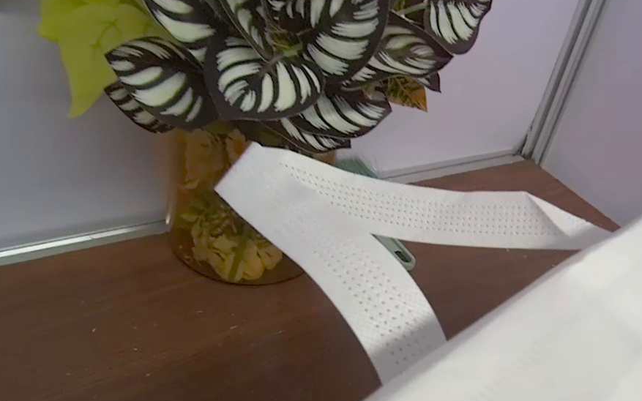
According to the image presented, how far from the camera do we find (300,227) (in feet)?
0.54

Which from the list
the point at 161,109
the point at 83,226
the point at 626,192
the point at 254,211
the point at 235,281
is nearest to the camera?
the point at 254,211

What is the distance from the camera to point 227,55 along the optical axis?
10.73 inches

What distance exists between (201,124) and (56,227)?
0.903 ft

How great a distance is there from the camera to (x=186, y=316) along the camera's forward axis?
0.44 metres

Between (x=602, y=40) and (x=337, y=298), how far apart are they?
744mm

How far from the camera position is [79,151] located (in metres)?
0.50

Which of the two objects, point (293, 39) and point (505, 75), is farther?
point (505, 75)

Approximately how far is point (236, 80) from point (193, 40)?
0.96 inches

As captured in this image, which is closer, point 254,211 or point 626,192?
point 254,211

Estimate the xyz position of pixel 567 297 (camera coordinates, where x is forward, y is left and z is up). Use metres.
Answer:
(0.118, -0.064, -0.023)

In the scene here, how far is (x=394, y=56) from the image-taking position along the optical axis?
0.991 feet

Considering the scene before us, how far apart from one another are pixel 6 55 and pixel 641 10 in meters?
0.70

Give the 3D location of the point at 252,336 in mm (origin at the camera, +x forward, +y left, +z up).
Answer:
(425, 56, -110)

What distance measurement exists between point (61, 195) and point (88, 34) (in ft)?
0.72

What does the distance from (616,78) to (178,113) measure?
657 mm

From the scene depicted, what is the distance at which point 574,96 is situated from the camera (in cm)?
76.7

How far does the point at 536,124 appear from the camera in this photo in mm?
806

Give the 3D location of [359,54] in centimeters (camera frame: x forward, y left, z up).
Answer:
(29.4, -2.4, 7.1)

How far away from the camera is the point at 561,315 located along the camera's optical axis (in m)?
0.11

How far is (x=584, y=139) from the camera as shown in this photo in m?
0.75

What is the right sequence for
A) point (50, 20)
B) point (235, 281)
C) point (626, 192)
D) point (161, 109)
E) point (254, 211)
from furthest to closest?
point (626, 192) → point (235, 281) → point (50, 20) → point (161, 109) → point (254, 211)

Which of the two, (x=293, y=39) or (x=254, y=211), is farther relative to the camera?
(x=293, y=39)
